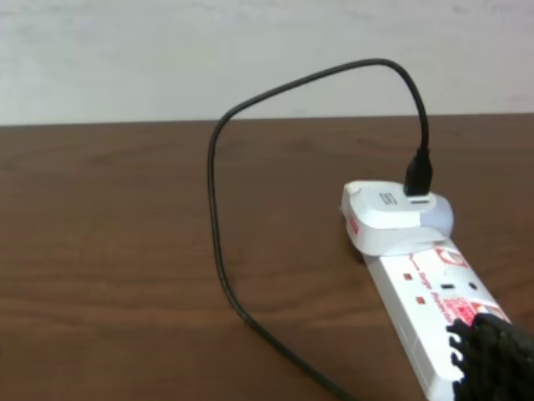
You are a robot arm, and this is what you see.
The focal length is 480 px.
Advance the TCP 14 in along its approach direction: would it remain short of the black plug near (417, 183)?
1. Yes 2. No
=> 2
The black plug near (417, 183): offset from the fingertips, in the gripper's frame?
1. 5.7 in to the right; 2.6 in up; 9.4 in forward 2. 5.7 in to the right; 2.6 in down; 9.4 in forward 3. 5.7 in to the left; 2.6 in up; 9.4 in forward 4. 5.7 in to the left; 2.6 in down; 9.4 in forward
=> 2
